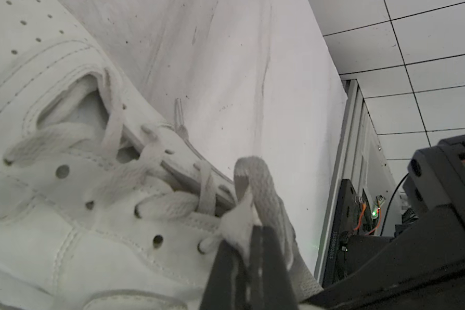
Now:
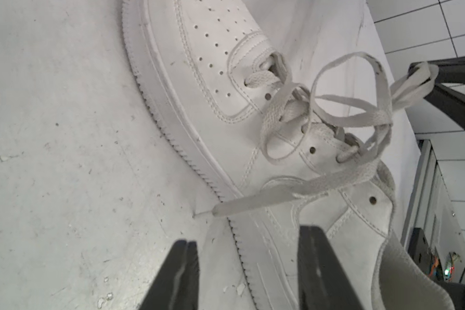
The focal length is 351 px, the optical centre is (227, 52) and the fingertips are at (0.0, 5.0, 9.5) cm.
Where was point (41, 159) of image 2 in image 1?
out of view
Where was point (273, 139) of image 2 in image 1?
[84, 238]
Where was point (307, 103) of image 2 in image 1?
[145, 163]
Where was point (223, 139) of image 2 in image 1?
[1, 246]
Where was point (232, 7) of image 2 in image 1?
out of view
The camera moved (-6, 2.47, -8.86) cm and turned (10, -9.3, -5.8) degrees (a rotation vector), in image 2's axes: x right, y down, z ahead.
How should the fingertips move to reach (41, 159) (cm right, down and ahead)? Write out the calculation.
Match in image 1: out of view, so can't triangulate
Estimated depth ≈ 17.0 cm
Right of the camera ≈ -9.1 cm
Down from the camera ≈ 4.9 cm
Offset = (right, down, depth) − fingertips = (-9.1, 4.9, 17.0) − (0.0, 5.0, 9.5) = (-9.1, -0.1, 7.5) cm
Between the fingers? no
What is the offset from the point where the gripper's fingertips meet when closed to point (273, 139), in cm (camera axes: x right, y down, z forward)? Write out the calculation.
Match in image 1: (84, 238)
Lens distortion: small
Without the rotation = (84, 238) rotated by (-10, 9.3, 5.8) degrees = (113, 297)
Parallax in x = 113 − 273 = -160 px
Pixels from centre = 113 − 227 = -114 px
Depth = (focal length × move right − pixels from centre × move ahead) ÷ parallax = (351 × (-6) − (-114) × (-8.86)) ÷ (-160) = (-2106 − 1010.04) ÷ (-160) = -3116.04 ÷ (-160) = 19.5 cm
Right of the camera ≈ 2.5 cm
Down from the camera ≈ 4.5 cm
Offset = (right, down, depth) − fingertips = (2.5, 4.5, 19.5) − (0.0, 5.0, 9.5) = (2.5, -0.5, 10.0) cm
Between the fingers? no
